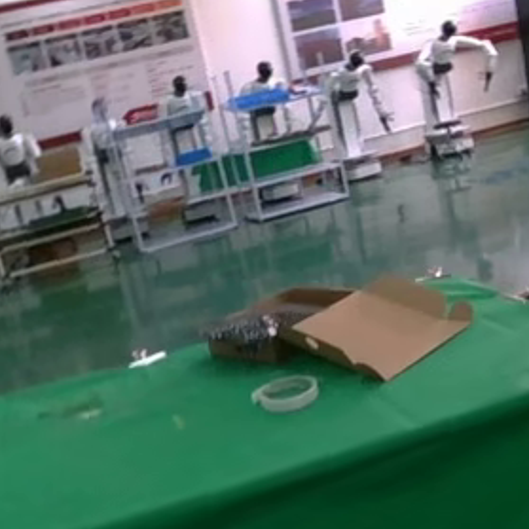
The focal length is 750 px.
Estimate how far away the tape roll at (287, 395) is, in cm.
107.8
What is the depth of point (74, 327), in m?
4.698
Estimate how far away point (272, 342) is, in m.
1.211
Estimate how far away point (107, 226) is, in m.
6.680
